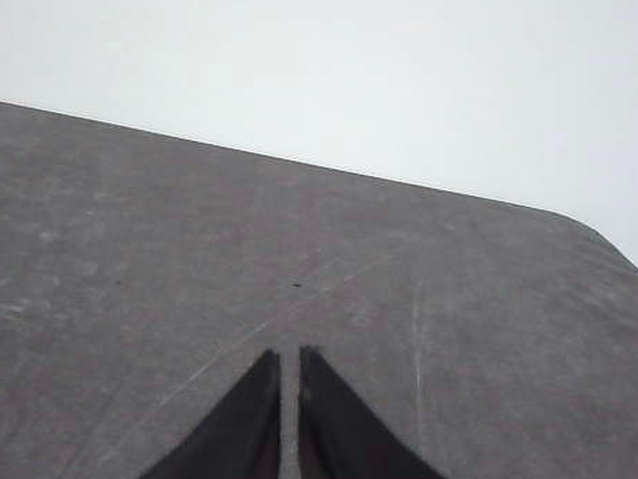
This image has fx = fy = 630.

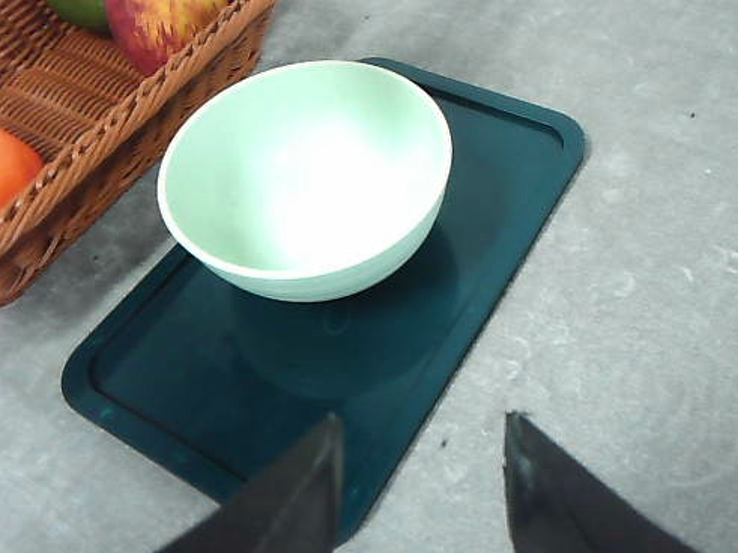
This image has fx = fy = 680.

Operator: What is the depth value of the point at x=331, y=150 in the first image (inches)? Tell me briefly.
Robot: Roughly 28.6 in.
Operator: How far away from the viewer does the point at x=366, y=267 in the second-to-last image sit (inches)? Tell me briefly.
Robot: Close to 21.2 in.
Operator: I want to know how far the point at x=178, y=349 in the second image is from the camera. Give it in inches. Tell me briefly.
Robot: Roughly 13.0 in.
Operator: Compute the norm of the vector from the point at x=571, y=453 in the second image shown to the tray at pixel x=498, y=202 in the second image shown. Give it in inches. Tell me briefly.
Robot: Somewhere around 5.4 in.
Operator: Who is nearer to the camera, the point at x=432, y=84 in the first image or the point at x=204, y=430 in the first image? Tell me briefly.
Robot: The point at x=204, y=430 in the first image, I think.
